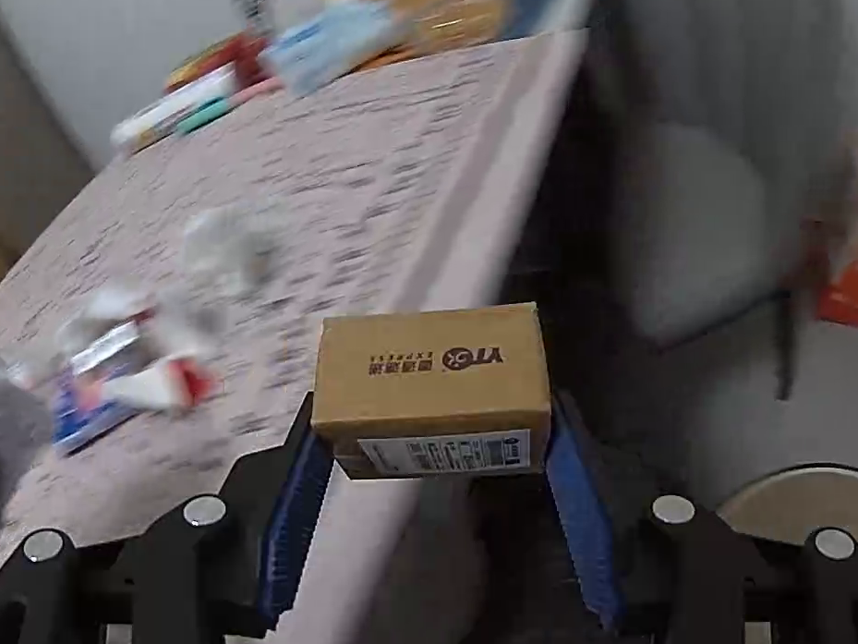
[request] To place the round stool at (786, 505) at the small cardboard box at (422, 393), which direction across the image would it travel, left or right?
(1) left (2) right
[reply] (1) left
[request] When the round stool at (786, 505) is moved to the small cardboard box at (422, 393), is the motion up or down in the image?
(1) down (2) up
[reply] (2) up
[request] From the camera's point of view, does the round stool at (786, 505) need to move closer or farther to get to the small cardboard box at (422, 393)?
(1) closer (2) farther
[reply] (1) closer
